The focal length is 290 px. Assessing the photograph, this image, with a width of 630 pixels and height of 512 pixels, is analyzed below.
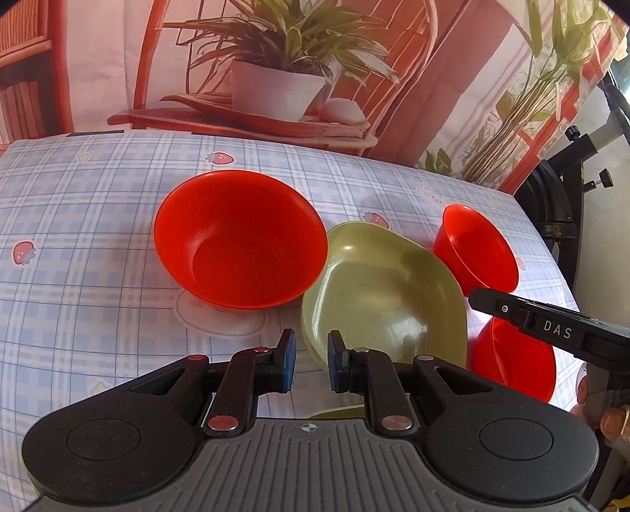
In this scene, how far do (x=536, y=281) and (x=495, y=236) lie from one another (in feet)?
0.553

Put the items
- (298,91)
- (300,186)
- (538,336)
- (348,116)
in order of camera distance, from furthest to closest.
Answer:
1. (348,116)
2. (298,91)
3. (300,186)
4. (538,336)

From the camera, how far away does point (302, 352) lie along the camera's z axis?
0.208 meters

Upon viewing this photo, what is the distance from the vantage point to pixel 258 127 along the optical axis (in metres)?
0.422

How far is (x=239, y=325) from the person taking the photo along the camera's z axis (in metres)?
0.205

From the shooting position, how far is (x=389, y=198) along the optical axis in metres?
0.349

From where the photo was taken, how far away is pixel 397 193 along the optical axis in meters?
0.363

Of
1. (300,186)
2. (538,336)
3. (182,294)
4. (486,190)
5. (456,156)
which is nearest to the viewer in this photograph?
(538,336)

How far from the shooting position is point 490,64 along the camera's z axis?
359mm

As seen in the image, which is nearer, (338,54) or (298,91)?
(338,54)

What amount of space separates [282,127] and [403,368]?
43.0cm

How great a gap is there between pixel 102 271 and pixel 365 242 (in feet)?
0.732

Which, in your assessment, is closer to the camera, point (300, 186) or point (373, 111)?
point (300, 186)

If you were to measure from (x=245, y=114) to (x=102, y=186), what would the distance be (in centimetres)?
25.2

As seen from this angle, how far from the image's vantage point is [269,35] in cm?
29.9

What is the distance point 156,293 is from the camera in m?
0.196

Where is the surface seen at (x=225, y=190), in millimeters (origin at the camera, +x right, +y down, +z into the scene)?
(-64, -57, 215)

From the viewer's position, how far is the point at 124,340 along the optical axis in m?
0.168

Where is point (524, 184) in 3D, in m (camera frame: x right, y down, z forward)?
(0.688, -0.260, 0.730)

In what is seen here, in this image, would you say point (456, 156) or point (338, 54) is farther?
point (456, 156)

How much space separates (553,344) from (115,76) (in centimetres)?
54.7

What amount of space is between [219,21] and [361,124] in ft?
0.980

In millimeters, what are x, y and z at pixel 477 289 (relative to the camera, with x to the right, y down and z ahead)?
(141, 20, 218)
